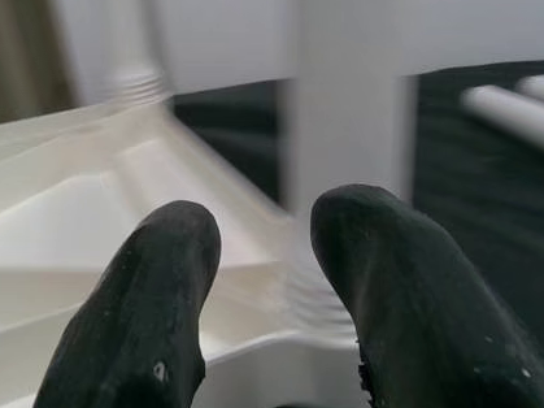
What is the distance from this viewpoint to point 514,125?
0.42 meters

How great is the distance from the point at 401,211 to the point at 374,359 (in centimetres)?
2.2

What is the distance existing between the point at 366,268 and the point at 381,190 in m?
0.02

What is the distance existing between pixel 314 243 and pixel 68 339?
0.05 metres

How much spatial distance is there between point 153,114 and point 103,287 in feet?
1.23

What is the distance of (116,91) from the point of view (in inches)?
16.56

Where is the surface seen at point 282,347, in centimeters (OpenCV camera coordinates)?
(0.3, 4.6, 17.6)

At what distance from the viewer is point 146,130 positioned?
1.396ft

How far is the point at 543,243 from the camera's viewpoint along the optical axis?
0.981 ft

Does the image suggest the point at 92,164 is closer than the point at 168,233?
No

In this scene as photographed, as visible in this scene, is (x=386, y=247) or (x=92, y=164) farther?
(x=92, y=164)

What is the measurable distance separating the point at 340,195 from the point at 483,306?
35 millimetres

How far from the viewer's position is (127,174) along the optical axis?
1.264ft

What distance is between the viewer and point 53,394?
0.06m

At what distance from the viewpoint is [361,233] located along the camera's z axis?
0.09 metres

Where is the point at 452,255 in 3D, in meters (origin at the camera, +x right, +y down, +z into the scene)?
(0.023, 0.007, 0.072)

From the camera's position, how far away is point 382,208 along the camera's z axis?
3.33 inches

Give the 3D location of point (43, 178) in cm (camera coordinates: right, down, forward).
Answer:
(-17.0, -1.9, 37.7)

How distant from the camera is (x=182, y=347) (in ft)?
0.22
